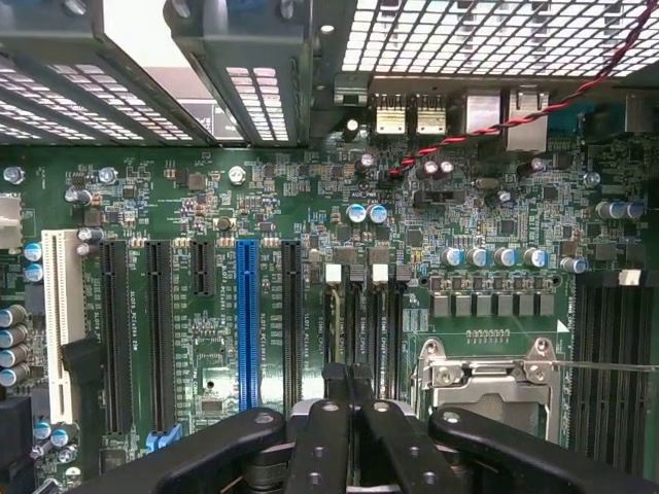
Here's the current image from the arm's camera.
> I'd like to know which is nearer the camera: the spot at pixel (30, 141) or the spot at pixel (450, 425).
The spot at pixel (450, 425).
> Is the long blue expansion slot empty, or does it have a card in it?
It is empty
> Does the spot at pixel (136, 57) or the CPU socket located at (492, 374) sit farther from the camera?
The CPU socket located at (492, 374).
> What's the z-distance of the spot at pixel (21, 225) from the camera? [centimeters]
~18.5 cm.
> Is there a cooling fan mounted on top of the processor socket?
No, there is no fan on the processor socket.
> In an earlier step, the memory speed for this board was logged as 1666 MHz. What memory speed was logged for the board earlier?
1666 MHz
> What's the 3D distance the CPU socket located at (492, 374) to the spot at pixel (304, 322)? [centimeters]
~9.5 cm.
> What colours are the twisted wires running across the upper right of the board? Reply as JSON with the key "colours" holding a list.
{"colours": ["red", "black"]}
